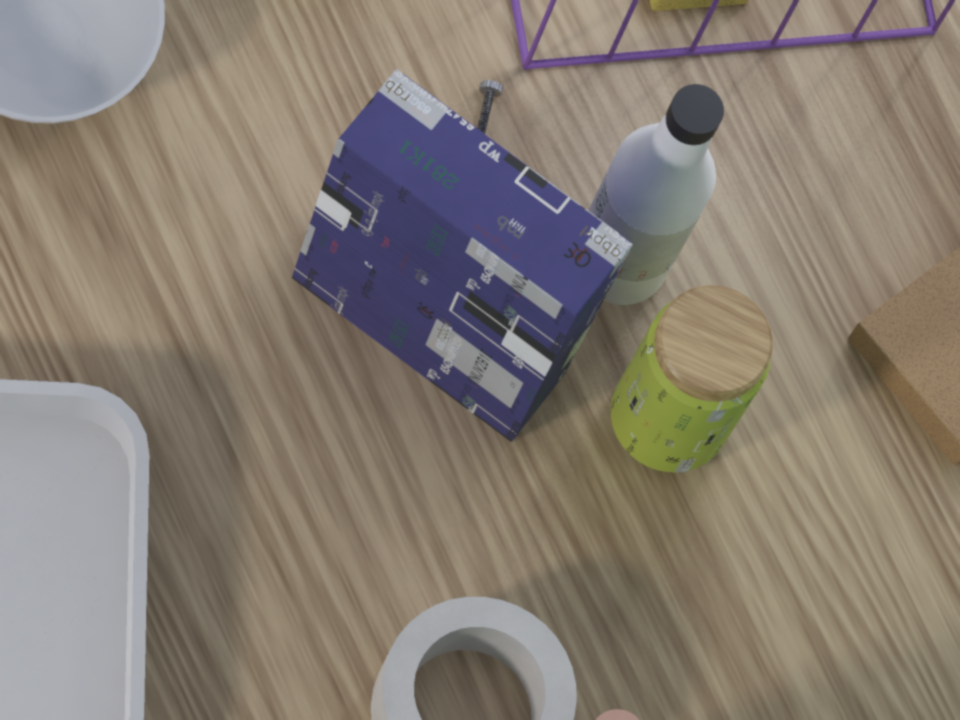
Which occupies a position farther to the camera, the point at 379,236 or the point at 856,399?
the point at 856,399

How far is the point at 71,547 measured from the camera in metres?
2.57

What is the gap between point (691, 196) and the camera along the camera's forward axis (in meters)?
2.54

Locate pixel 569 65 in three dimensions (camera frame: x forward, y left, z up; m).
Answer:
(2.721, -0.055, 0.180)

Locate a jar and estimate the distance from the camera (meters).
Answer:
(692, 378), 2.518 meters

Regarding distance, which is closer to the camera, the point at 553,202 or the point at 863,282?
the point at 553,202

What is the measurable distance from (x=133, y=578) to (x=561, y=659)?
24.8 centimetres

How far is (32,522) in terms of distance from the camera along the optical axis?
101.12 inches

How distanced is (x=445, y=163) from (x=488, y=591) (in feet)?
0.94

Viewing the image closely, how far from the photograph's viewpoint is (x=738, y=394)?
8.290ft

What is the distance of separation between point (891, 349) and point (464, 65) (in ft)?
1.03

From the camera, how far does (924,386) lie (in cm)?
265.8

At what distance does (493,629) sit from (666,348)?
189 mm

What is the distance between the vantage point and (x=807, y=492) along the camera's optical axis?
2654mm

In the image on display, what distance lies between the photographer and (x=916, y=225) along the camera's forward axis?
2725mm

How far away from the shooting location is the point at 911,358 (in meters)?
2.66

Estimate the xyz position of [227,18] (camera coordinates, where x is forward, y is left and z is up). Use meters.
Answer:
(2.699, 0.153, 0.207)

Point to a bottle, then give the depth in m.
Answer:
[659, 190], 2.530 m
